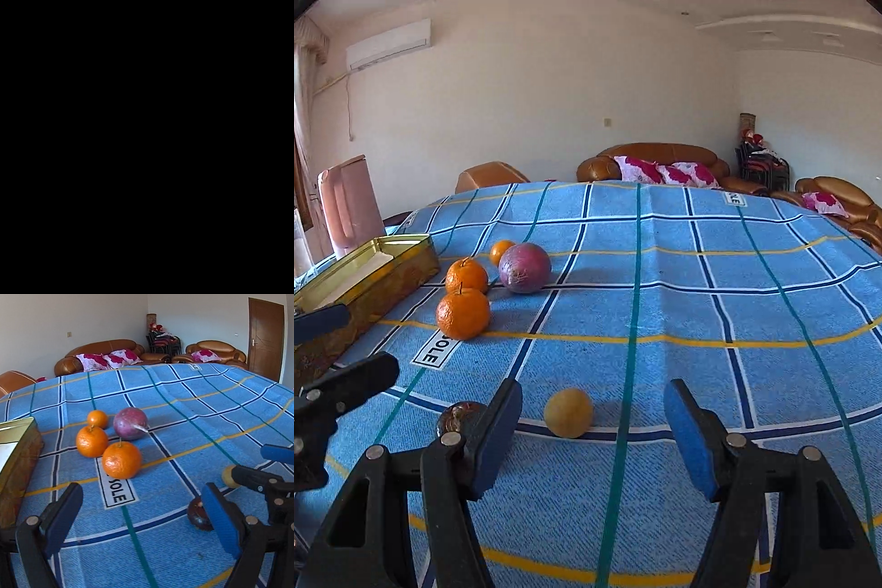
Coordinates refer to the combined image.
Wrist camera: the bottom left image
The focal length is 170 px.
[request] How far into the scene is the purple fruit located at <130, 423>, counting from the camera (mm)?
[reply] 241
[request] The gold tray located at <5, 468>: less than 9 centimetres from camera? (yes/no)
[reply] No.
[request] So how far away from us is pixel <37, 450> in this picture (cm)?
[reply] 23.6
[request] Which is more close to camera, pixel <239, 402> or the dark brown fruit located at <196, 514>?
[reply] dark brown fruit located at <196, 514>
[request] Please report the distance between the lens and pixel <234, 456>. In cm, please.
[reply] 22.2
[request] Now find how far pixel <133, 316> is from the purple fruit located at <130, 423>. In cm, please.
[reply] 420.2
